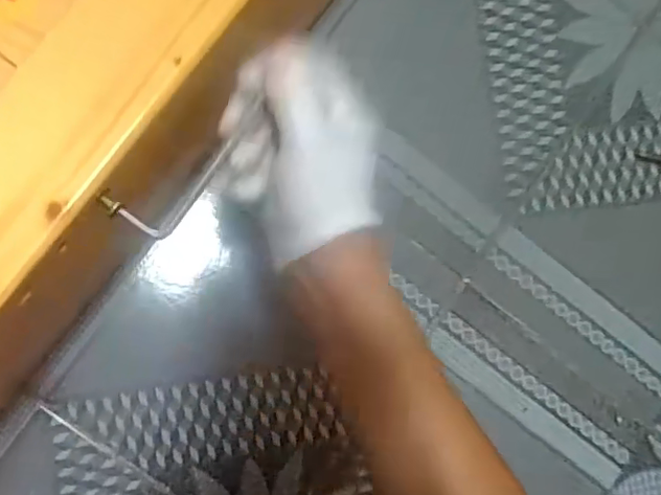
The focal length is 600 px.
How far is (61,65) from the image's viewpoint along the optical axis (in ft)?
0.965

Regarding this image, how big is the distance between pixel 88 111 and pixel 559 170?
439mm

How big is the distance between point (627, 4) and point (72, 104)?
532mm

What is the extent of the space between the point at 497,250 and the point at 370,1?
251 mm

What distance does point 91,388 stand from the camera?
482 millimetres

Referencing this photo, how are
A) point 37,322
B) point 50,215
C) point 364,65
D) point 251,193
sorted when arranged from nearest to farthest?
point 50,215, point 251,193, point 37,322, point 364,65

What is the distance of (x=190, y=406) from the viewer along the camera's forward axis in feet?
1.639

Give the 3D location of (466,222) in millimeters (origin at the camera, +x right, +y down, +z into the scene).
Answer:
(120, -21, 556)

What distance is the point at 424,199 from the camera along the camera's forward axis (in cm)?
55.1

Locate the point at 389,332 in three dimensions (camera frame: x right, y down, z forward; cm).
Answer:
(2.8, 4.2, 29.4)

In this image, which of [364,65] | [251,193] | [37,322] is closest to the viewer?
[251,193]

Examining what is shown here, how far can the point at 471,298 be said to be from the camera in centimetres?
55.8

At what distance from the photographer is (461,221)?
555 mm

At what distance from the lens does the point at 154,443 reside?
491mm

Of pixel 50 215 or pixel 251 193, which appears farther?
pixel 251 193

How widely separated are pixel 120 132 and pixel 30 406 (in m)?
0.298

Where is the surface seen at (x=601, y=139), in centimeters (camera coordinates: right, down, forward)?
(25.0, -9.8, 59.4)

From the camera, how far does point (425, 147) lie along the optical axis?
1.829ft

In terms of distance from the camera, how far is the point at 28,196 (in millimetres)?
284

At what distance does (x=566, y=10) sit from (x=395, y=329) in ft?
1.421

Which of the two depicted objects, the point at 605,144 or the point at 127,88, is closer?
the point at 127,88

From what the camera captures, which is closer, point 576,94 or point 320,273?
point 320,273

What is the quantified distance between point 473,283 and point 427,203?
8.4cm
